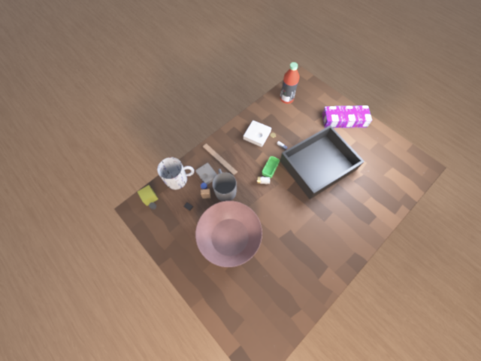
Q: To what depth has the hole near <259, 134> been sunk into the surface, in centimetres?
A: ~1.2 cm
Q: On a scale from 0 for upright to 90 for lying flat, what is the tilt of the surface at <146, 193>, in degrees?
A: ~89 degrees
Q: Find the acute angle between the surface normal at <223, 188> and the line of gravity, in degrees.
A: ~1 degree
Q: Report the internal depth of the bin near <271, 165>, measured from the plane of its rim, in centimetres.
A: ~2.0 cm
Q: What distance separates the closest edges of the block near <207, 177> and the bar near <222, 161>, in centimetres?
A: ~4.3 cm
